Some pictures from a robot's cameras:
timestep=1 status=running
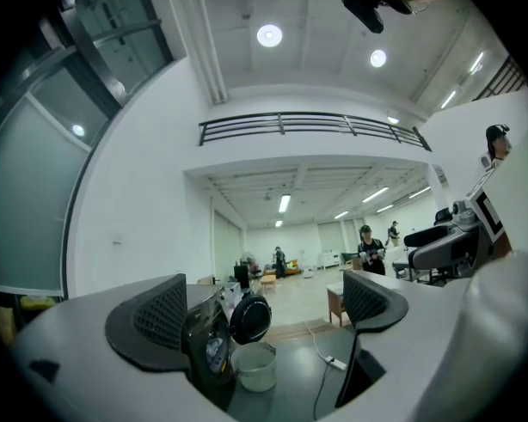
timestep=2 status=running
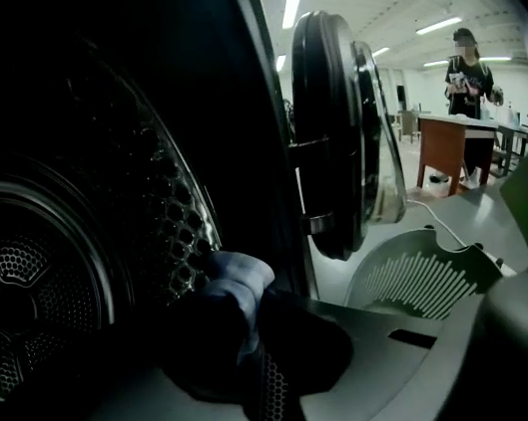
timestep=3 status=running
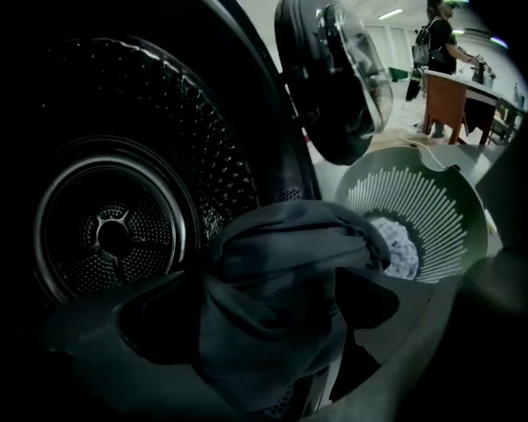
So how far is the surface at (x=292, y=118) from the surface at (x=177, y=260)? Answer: 0.52 meters
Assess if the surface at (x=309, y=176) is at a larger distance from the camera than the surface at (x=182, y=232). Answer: no
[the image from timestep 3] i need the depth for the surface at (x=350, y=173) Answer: 0.24 meters
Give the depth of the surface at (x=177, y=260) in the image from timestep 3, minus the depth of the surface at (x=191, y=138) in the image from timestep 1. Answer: -1.77 meters
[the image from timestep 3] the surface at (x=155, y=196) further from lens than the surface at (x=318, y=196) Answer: yes
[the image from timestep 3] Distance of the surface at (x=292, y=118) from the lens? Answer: 0.15 meters
